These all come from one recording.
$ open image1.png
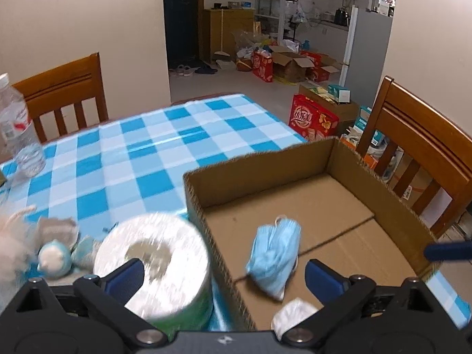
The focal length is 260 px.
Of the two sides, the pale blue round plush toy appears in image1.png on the left.
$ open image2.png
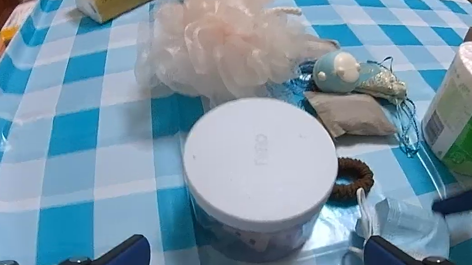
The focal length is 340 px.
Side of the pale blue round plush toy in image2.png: right.
